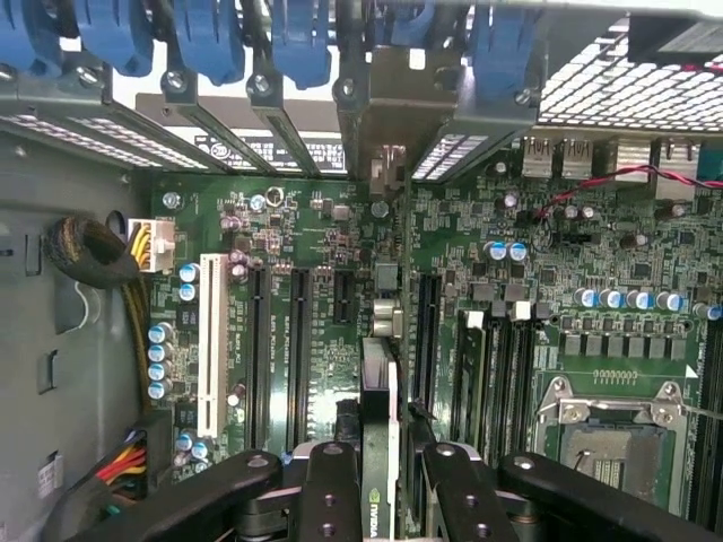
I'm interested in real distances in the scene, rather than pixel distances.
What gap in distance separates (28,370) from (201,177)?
0.108 meters

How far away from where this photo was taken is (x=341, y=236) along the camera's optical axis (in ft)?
0.705

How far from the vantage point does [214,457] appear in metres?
0.220

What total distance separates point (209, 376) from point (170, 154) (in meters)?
0.101

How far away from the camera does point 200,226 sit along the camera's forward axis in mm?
214

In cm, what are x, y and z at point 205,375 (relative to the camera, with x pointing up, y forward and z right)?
(-4.6, 20.7, -7.3)

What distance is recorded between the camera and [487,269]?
21.6cm

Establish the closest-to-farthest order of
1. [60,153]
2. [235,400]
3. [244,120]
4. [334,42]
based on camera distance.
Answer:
[334,42] < [244,120] < [60,153] < [235,400]

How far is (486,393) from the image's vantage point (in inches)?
8.58

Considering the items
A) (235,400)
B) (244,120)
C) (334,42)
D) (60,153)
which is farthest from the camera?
(235,400)

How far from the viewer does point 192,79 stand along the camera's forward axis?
10.3 centimetres

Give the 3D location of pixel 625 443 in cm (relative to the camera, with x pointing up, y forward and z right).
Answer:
(-8.3, 22.0, 13.2)

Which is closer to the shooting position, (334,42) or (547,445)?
(334,42)

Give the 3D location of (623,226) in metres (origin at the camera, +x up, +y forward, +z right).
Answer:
(0.024, 0.214, 0.127)

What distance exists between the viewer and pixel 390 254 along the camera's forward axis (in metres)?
0.216

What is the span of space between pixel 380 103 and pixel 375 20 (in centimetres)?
1.8

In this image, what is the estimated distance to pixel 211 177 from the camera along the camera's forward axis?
0.699ft

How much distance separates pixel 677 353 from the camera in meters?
0.213

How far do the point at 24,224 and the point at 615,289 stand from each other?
0.809ft

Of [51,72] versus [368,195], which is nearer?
[51,72]

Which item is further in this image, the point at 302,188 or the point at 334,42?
the point at 302,188

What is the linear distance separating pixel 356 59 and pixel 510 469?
9.8cm

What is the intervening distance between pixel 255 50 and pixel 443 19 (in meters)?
0.041
